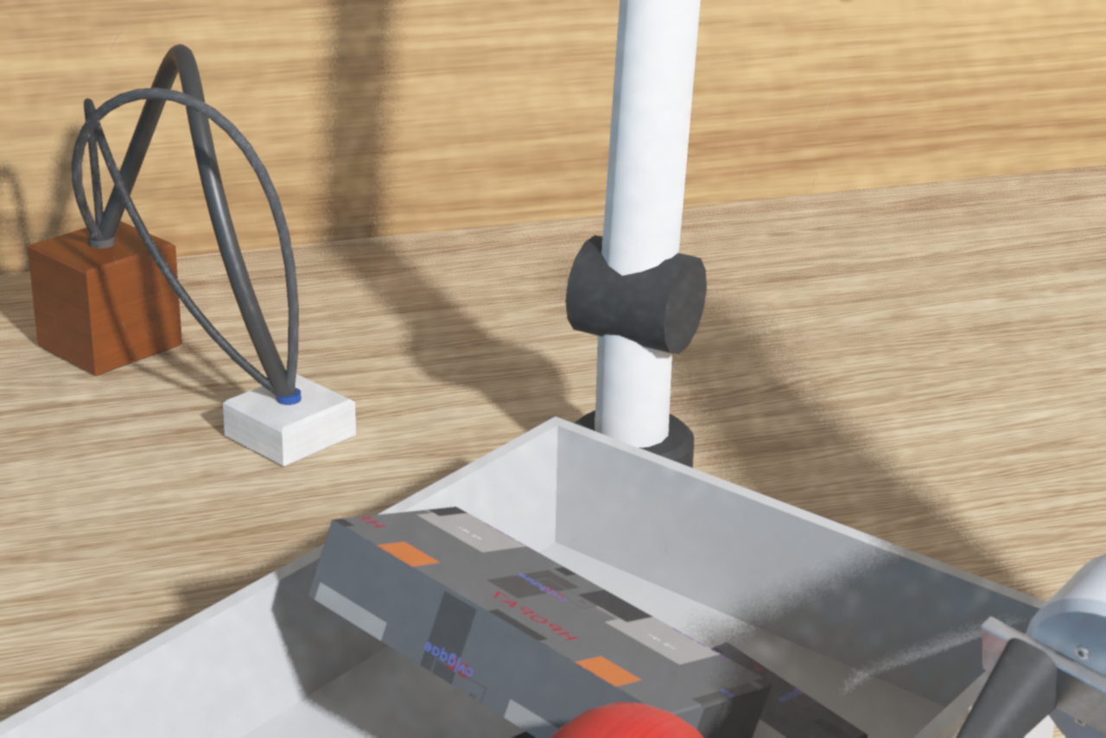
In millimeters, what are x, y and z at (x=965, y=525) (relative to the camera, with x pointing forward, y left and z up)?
(1125, -233, -89)

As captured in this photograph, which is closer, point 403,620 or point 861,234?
point 403,620

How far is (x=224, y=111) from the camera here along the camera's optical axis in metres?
1.426

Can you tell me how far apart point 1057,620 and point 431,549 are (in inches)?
12.34

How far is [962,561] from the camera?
42.91 inches

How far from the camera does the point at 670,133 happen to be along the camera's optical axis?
105.8 cm

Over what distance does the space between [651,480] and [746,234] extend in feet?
1.717

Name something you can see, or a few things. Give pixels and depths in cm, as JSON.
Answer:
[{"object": "box", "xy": [522, 626], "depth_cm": 82.2}]

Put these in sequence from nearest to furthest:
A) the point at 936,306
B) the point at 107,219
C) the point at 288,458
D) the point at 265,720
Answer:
1. the point at 265,720
2. the point at 288,458
3. the point at 107,219
4. the point at 936,306

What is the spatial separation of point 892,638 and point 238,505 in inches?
15.10

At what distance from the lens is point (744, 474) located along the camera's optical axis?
3.855 ft

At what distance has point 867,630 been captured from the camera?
0.975 meters

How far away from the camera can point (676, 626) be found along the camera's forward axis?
102.0cm

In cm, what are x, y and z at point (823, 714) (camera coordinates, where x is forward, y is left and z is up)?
(89.3, -12.1, -15.5)

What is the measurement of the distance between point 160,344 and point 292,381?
162 mm

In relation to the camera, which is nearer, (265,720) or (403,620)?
(403,620)

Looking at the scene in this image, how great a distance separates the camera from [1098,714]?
0.654 metres

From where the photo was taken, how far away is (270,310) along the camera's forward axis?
4.518ft
